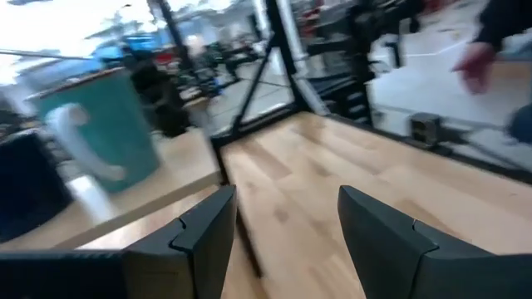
the black mug at 36,196 left or right of hand = Left.
gripper tip distance to the mug handle at 67,117 = 23.2 cm.
L/R offset from the fingertips to the teal mug at 89,110 = 18.2 cm to the left.
hand-cam up/down offset from the gripper axis to the teal mug at 89,110 = 0.5 cm up.
